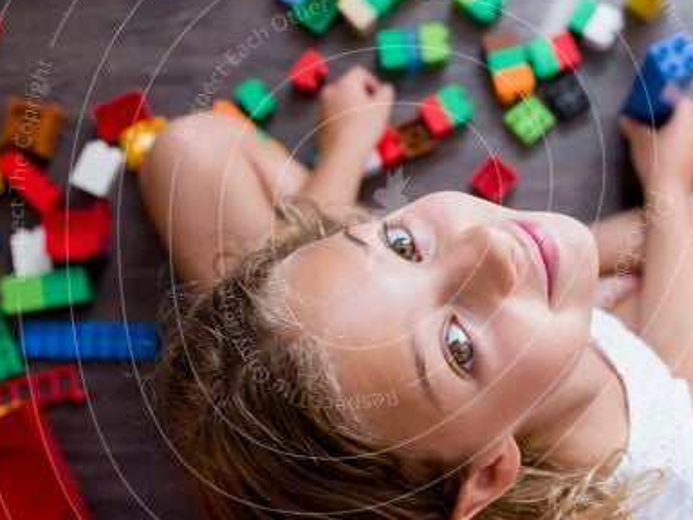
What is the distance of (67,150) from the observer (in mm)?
774

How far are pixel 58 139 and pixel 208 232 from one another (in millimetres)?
130

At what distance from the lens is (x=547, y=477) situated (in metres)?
0.61

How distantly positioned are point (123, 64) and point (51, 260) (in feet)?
0.48

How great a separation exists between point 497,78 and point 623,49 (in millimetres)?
93

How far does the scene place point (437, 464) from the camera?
54 cm

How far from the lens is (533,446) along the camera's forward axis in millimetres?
598

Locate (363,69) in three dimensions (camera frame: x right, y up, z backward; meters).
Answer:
(0.01, 0.13, -0.76)

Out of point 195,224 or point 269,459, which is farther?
point 195,224

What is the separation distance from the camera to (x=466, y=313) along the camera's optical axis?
0.51m

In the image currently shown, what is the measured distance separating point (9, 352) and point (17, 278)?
0.05 metres

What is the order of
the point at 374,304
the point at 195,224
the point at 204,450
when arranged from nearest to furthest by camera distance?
1. the point at 374,304
2. the point at 204,450
3. the point at 195,224

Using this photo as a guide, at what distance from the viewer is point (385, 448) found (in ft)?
1.75

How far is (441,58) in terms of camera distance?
750 millimetres

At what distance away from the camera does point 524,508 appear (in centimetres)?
60

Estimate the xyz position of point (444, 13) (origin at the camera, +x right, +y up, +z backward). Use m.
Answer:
(0.07, 0.17, -0.76)

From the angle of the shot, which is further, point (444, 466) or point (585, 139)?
point (585, 139)

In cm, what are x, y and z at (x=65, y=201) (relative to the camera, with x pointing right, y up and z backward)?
(-19, 4, -77)

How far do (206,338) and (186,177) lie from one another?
0.18 metres

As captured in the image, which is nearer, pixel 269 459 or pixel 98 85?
pixel 269 459

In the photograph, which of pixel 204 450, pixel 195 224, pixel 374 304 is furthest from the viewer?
pixel 195 224

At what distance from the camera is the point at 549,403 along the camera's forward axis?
58 cm

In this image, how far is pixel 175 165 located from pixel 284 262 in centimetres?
21
